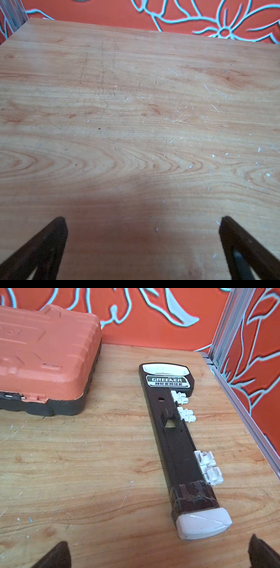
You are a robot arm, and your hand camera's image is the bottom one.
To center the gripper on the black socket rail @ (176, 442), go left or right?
right
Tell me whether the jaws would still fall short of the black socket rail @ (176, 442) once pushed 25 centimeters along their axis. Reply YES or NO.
NO.
